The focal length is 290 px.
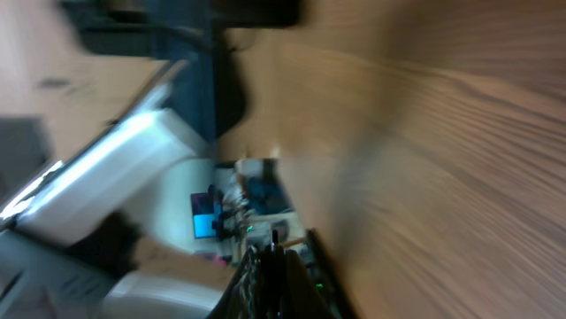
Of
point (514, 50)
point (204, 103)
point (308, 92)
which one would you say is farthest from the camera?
point (308, 92)

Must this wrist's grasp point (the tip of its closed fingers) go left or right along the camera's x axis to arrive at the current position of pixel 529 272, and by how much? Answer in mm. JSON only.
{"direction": "right", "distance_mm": 158}

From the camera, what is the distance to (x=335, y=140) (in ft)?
1.478

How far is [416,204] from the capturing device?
278 millimetres

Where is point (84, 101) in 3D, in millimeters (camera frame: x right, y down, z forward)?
(-534, -155, 775)

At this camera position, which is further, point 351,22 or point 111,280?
point 351,22

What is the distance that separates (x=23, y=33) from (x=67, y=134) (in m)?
0.256

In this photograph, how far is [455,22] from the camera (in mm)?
219

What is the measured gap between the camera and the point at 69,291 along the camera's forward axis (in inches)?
12.22

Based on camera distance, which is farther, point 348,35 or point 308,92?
point 308,92

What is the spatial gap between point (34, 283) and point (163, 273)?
0.127 metres

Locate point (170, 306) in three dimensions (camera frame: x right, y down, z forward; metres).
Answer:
(-0.138, 0.186, 0.358)

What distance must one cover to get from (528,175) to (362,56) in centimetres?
23.0

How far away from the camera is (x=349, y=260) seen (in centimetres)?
43.7

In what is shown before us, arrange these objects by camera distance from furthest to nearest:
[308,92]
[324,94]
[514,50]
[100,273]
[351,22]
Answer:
[308,92] > [324,94] > [351,22] > [100,273] > [514,50]

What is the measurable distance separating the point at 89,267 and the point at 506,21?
1.390 feet

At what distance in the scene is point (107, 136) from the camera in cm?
25.9

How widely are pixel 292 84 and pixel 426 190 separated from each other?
449mm

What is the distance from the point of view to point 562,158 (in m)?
0.159

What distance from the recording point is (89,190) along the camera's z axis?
268mm

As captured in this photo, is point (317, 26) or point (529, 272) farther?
point (317, 26)

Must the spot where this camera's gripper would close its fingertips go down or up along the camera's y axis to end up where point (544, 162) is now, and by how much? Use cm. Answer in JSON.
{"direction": "up", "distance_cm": 3.2}

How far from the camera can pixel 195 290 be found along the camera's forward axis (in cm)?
37.5

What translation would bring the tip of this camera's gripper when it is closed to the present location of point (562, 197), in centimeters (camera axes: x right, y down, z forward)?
(15.9, -1.3, 6.6)

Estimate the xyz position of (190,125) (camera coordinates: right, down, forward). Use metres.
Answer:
(-0.077, -0.028, 0.244)

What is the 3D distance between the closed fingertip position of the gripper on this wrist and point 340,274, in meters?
0.420

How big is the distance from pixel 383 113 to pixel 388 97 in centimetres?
1.9
